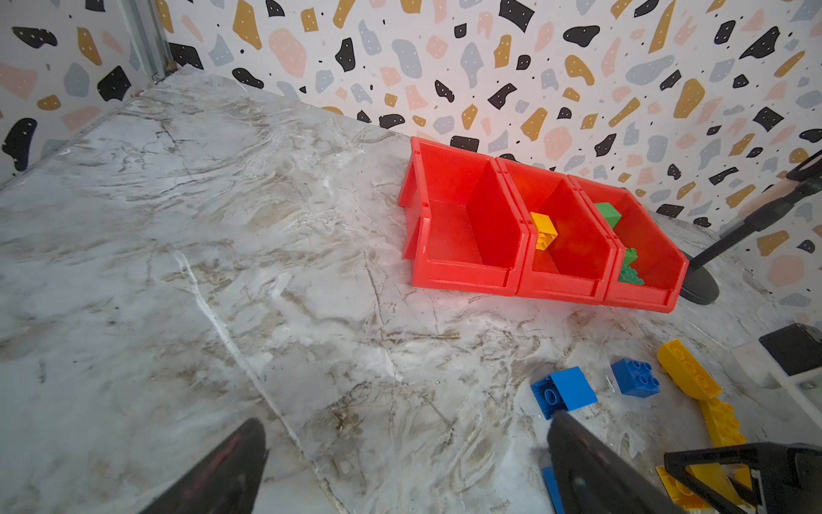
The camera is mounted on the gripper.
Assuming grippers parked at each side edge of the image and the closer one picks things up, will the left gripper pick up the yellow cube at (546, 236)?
no

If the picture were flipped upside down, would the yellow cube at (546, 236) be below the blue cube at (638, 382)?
yes

